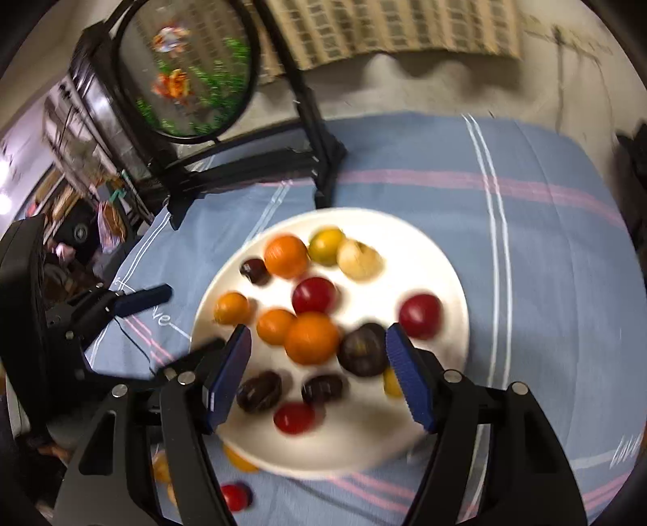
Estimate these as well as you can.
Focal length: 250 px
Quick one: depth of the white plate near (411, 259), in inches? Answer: Approximately 8.5 in
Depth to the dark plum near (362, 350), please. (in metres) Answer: Approximately 0.174 m
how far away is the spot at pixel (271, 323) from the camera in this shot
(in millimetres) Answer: Approximately 202 mm
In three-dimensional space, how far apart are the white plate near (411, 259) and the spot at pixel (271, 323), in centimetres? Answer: Approximately 13.6 cm
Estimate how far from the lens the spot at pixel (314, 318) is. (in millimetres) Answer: Approximately 184 mm
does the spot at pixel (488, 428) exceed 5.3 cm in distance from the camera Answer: Yes
